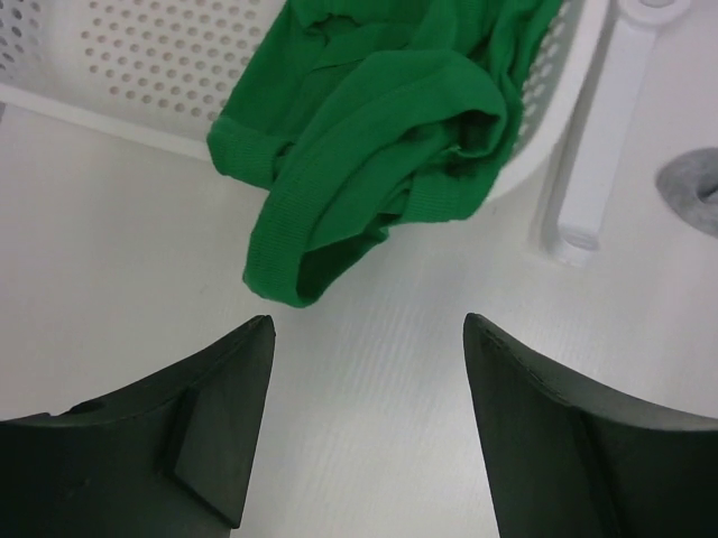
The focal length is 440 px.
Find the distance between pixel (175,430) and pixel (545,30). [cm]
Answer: Approximately 27.1 centimetres.
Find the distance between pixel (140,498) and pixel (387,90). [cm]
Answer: Approximately 19.8 centimetres.
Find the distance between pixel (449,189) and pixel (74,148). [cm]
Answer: Approximately 26.5 centimetres.
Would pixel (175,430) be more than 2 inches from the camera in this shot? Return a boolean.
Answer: True
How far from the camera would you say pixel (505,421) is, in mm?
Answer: Approximately 104 millimetres.
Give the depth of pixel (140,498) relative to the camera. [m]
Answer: Approximately 0.066 metres.
